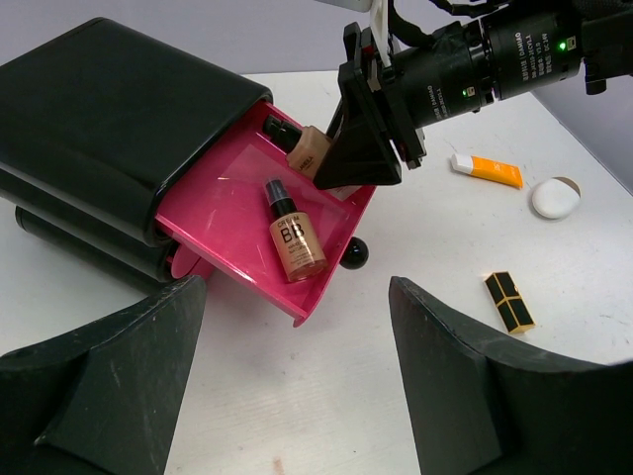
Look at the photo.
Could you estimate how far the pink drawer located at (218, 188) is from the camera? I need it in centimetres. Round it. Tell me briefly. The pink drawer located at (218, 188) sits 35 centimetres from the camera.
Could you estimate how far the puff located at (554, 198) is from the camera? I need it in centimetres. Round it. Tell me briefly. The puff located at (554, 198) sits 59 centimetres from the camera.
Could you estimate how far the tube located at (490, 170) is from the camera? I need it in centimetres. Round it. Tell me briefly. The tube located at (490, 170) sits 60 centimetres from the camera.
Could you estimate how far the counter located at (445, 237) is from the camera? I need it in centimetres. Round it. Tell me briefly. The counter located at (445, 237) sits 53 centimetres from the camera.
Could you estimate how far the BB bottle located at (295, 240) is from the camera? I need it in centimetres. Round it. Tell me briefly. The BB bottle located at (295, 240) sits 32 centimetres from the camera.
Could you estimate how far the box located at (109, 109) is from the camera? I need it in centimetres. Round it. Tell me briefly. The box located at (109, 109) sits 32 centimetres from the camera.
